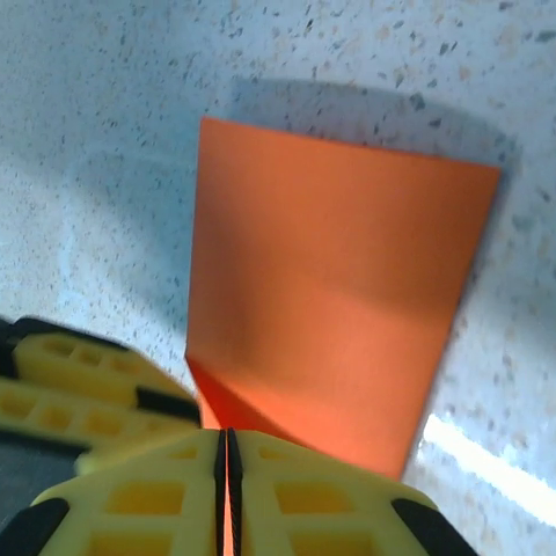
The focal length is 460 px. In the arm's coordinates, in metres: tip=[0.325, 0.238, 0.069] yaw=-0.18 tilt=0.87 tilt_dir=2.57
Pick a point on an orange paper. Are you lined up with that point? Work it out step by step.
Orange paper: pixel (333, 248)
Spot straight below the gripper: (381, 375)
Error right in the image ≈ -0.017 m
Error up in the image ≈ 0.037 m
Image right, in the arm's axes = (cos(yaw), sin(yaw)) = (cos(-0.18), sin(-0.18)) = (0.984, -0.179)
Image up, in the arm's axes = (-sin(yaw), cos(yaw)) = (0.179, 0.984)
Move = error right × image right + error up × image up = -0.017 × (0.984, -0.179) + 0.037 × (0.179, 0.984) = (-0.010, 0.039) m
Target = tip + move = (0.325, 0.238) + (-0.010, 0.039) = (0.315, 0.277) m
Length of the move = √((-0.010)² + 0.039²) = 0.040 m
Lined up (within 0.02 m)? 0.040 ≥ 0.02, so no
